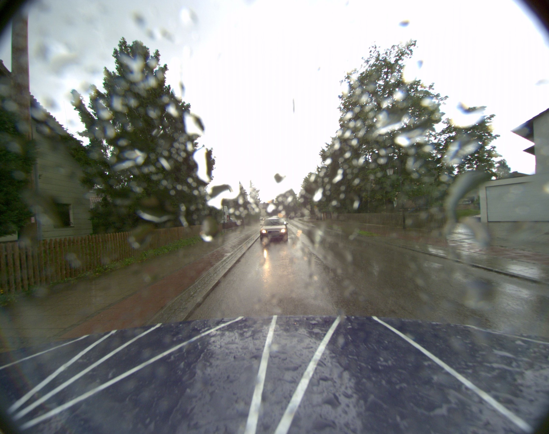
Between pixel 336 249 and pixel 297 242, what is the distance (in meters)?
3.21

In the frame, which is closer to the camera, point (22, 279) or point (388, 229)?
point (22, 279)

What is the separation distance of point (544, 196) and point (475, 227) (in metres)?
3.27

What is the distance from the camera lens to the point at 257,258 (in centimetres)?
781

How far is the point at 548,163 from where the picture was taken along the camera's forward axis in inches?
534

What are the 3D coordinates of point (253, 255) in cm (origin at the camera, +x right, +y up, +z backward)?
(-98, -158, -847)

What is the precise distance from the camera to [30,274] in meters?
3.91

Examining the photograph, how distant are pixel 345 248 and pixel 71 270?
9.22 m

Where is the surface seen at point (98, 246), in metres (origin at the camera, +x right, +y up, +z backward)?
(-4.99, -0.78, -5.42)

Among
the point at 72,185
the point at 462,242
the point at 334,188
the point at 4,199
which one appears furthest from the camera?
the point at 334,188

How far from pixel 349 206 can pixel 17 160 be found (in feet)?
75.5

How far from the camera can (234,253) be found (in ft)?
27.3

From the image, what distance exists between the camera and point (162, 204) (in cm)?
924

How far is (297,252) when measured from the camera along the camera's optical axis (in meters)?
8.47

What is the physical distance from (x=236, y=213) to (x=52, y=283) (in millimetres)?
30658

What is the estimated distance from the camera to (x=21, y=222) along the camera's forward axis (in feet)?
12.6

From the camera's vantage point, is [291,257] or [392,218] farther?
[392,218]

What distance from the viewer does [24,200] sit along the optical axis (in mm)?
4034

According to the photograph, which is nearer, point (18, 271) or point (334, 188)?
point (18, 271)

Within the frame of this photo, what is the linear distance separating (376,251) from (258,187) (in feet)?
156

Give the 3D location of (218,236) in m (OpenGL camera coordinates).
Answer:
(-4.66, -1.39, -15.78)

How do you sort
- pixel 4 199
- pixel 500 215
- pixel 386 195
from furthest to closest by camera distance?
1. pixel 386 195
2. pixel 500 215
3. pixel 4 199

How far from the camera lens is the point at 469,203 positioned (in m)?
28.6
